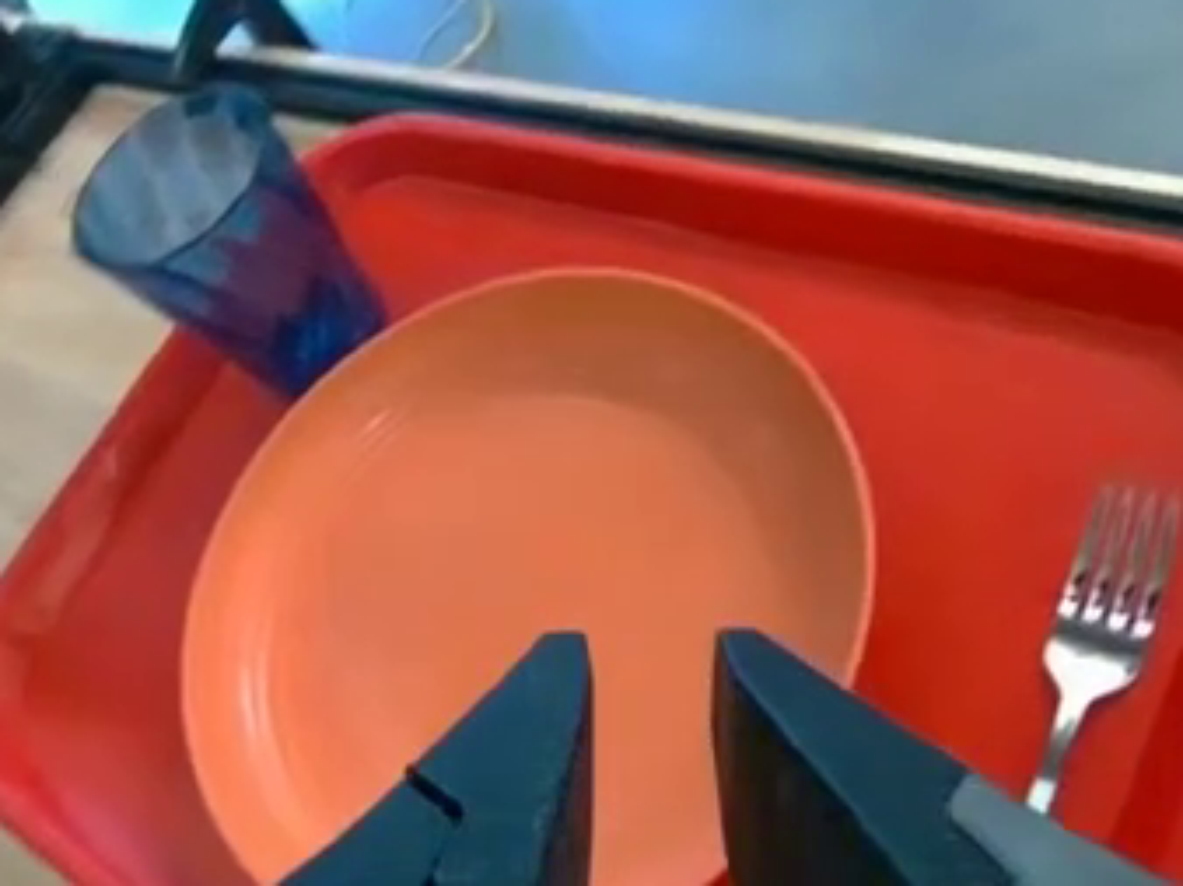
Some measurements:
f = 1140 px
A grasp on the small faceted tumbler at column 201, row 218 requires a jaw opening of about 73mm.
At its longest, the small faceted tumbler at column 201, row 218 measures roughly 121mm.
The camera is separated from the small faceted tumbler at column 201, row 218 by 441mm.
